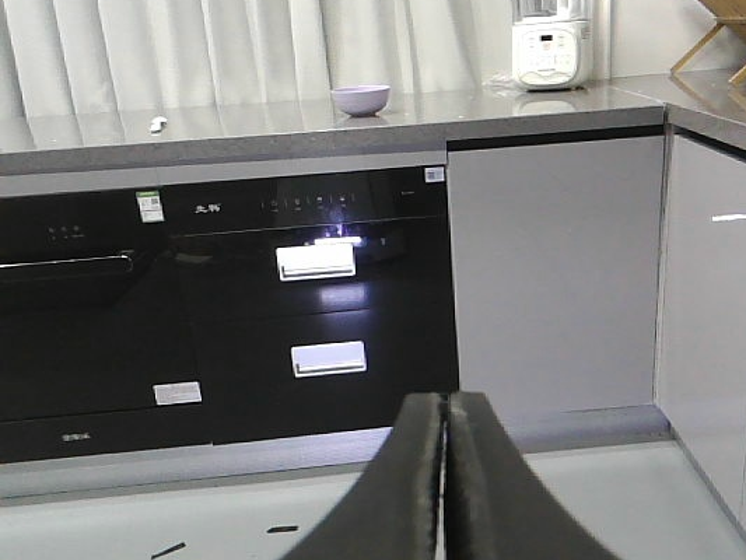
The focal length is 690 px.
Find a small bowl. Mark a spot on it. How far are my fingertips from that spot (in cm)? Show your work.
Where the fingertips would meet: at (446, 445), depth ≈ 12.0 cm
Small bowl: at (359, 100), depth ≈ 149.8 cm
Forward = object depth - fingertip depth = 149.8 - 12.0 = 137.8 cm
Right of the fingertips ≈ -18.6 cm
Down from the fingertips ≈ -40.0 cm
Straight-line distance = √(forward² + right² + down²) = √(137.8² + (-18.6)² + (-40.0)²) = 144.7 cm
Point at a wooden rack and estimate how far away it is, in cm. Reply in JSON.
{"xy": [745, 4], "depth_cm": 163.1}
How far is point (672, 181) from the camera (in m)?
1.44
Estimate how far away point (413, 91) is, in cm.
199.6
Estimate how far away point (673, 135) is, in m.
1.41
